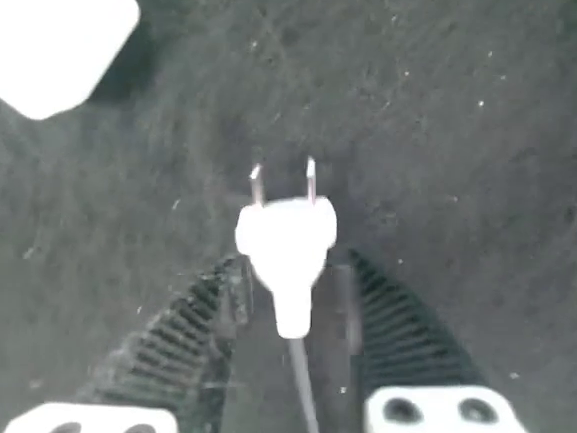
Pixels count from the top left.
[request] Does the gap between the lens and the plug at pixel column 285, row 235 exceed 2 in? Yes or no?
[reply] Yes
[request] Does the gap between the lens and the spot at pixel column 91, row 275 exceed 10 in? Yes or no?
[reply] No
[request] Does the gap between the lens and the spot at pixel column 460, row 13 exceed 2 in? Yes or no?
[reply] Yes
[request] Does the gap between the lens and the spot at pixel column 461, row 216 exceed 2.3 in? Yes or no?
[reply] Yes
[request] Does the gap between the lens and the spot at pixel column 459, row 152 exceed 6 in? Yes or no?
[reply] No
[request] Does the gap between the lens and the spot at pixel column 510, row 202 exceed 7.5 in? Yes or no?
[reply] No
